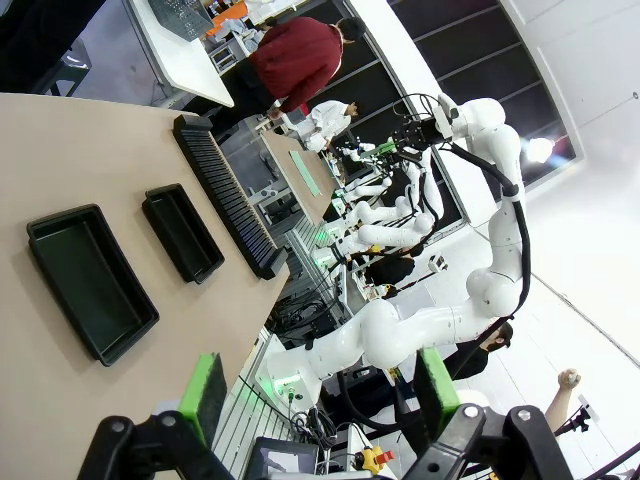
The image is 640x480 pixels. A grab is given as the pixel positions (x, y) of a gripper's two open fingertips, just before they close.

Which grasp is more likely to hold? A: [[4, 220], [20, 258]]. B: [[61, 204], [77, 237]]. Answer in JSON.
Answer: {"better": "B", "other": "slips"}

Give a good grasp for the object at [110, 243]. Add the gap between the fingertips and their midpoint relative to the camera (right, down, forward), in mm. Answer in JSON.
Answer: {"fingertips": [[44, 211], [60, 242]], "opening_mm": 47, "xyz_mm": [-340, -24, 371]}

